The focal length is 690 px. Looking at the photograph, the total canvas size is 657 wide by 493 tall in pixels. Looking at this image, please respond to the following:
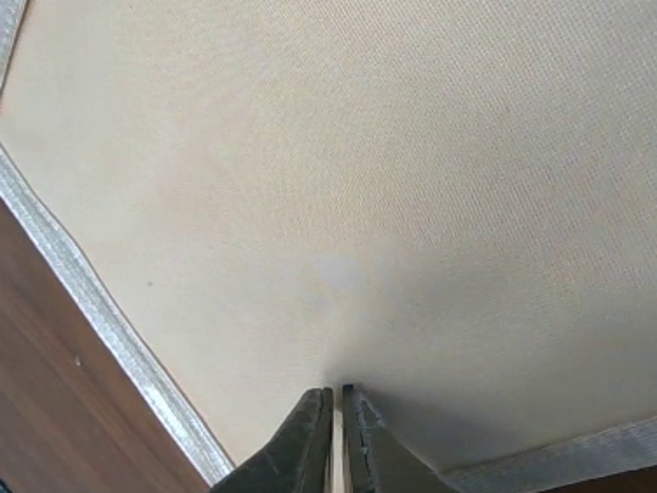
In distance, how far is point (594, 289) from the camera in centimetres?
10.4

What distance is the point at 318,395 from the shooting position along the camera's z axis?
0.139 metres

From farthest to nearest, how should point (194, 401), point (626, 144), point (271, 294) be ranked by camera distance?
1. point (194, 401)
2. point (271, 294)
3. point (626, 144)

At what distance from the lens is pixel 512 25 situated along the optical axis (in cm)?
9.7

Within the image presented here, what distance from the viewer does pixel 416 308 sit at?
127mm

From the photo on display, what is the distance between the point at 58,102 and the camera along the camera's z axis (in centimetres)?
16.9

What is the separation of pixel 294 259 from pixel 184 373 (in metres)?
0.062

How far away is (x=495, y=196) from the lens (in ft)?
0.357

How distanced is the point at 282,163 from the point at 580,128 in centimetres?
5.7

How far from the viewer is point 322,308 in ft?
0.465

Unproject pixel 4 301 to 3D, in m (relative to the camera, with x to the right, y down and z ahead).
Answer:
(-0.113, 0.019, 0.239)

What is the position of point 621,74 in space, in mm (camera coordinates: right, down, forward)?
(38, -22, 91)

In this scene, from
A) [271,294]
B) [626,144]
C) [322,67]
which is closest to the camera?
[626,144]

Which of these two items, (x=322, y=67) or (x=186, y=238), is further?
(x=186, y=238)

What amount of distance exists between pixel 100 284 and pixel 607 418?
13.7cm

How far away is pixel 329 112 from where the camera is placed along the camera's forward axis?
0.122 m

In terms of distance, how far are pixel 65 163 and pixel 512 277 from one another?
0.389ft

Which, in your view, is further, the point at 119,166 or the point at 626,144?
the point at 119,166

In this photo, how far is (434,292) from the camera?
12.3 centimetres

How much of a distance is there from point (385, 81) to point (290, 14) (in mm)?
20

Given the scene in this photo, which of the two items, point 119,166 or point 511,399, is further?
point 119,166

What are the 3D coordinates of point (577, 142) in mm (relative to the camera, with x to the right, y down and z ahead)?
(35, -14, 98)
